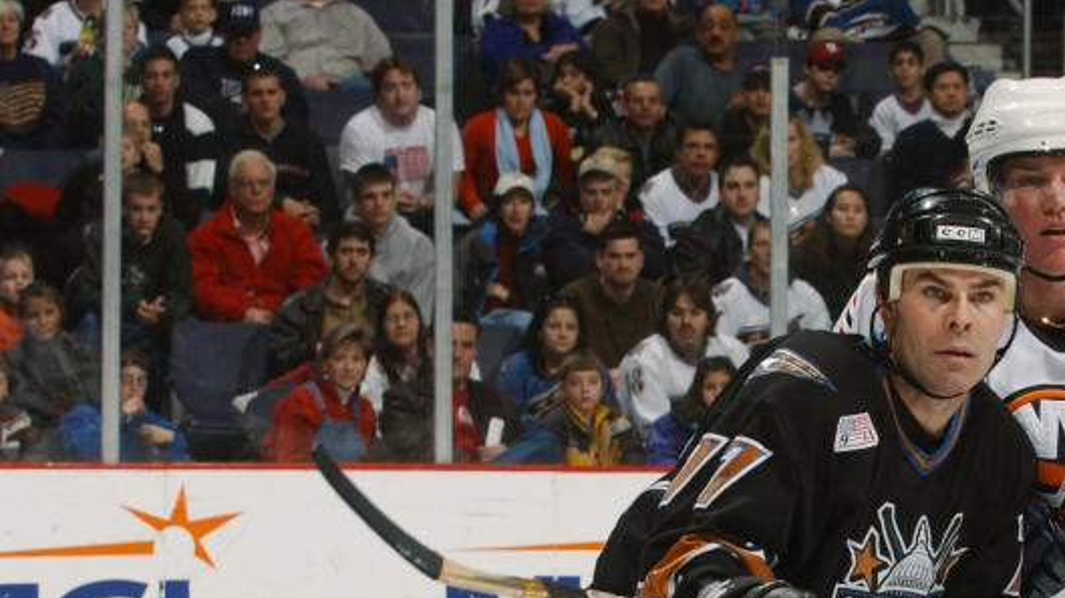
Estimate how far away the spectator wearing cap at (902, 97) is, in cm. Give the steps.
Opposite edges: (917, 43), (880, 153)
Actual size ≈ 39.3 cm
Size in the image = √((917 - 880)² + (153 - 43)²) = 116 px
Focal length ≈ 4910 px
Depth = focal length × actual size / size in the image = 4910 × 39.3 / 116 = 1663.5 cm
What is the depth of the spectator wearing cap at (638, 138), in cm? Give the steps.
Opposite edges: (618, 97), (670, 162)
Actual size ≈ 26.3 cm
Size in the image = √((670 - 618)² + (162 - 97)²) = 83 px
Depth = focal length × actual size / size in the image = 4910 × 26.3 / 83 = 1555.8 cm
